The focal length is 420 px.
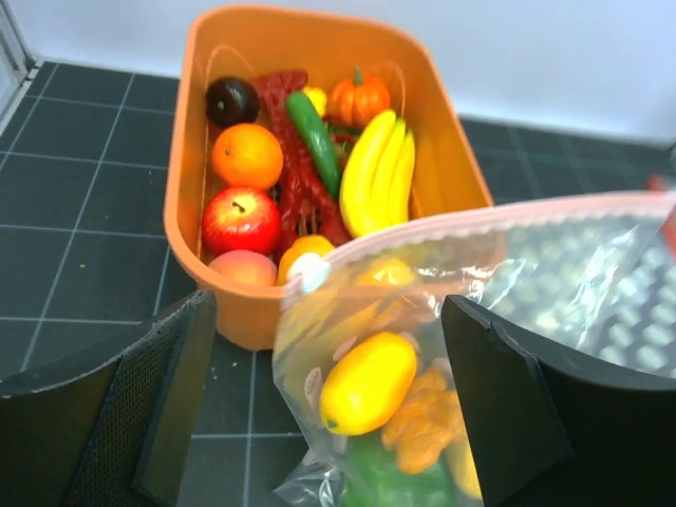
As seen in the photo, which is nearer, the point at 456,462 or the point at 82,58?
the point at 456,462

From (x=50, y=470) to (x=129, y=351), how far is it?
0.030m

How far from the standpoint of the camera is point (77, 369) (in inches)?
3.20

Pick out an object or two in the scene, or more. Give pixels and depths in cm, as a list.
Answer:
- zip-top bag (549, 264): 25.6 cm

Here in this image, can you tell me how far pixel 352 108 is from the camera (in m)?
0.511

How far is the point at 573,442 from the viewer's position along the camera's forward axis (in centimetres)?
7.1

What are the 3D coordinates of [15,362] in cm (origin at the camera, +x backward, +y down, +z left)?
(-37.3, 9.8, 29.5)

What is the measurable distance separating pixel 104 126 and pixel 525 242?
54.8cm

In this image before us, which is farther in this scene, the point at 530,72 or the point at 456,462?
the point at 530,72

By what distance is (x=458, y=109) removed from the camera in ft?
2.383

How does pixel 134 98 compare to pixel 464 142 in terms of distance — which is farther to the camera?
pixel 134 98

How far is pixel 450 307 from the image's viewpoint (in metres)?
0.142

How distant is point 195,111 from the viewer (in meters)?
0.411

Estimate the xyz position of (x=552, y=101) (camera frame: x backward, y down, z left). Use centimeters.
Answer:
(-73.5, -27.5, -38.3)

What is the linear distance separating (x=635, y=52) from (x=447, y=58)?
0.309 metres

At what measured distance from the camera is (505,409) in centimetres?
9.7

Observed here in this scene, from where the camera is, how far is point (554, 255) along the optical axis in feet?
0.829

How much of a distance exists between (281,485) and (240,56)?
47.3 cm
